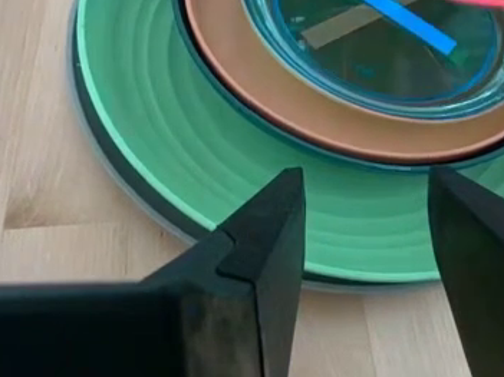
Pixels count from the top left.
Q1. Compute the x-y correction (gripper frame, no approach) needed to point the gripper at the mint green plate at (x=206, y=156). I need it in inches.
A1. You'd move 2.2 inches left and 1.0 inches down.

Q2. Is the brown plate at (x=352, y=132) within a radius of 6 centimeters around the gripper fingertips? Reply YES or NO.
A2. NO.

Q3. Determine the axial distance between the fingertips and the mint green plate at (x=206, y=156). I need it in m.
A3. 0.079 meters.

